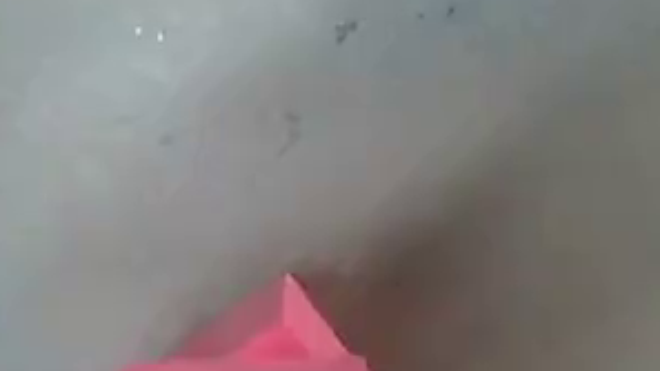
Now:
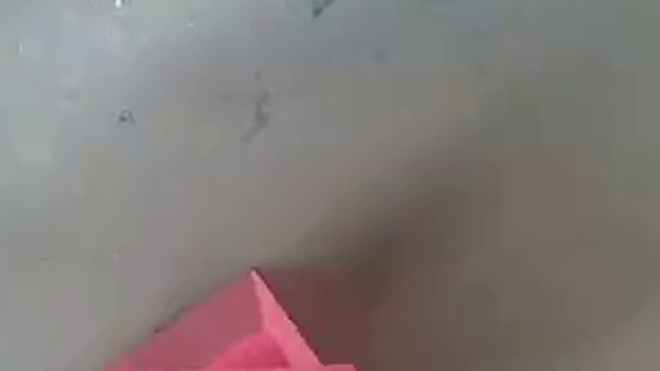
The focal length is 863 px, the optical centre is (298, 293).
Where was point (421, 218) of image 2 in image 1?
[442, 225]
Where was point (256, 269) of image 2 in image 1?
[291, 274]
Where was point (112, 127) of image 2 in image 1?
[156, 149]
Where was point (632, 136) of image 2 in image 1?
[640, 142]
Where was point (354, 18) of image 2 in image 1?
[374, 42]
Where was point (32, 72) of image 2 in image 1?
[83, 101]
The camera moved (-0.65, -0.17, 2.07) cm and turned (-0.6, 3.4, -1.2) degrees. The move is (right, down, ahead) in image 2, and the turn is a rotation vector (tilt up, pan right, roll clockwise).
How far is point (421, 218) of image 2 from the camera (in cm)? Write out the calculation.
In image 1: (442, 225)
Lens distortion: small
With the camera's turn undone = (442, 225) rotated by (0.6, -3.4, 1.2) degrees = (391, 219)
Parallax in x = 391 − 421 = -30 px
Pixels from centre = 391 − 298 = 93 px
Depth = (focal length × move right − pixels from centre × move ahead) / parallax = (863 × (-0.65) − 93 × 2.07) / (-30) = (-560.95 − 192.51) / (-30) = -753.46 / (-30) = 25.1 cm
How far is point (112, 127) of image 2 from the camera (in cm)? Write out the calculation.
In image 1: (156, 149)
Lens distortion: small
With the camera's turn undone = (156, 149) rotated by (0.6, -3.4, 1.2) degrees = (106, 134)
Parallax in y = 134 − 127 = 7 px, too small to triangulate
Depth ≈ 24.1 cm
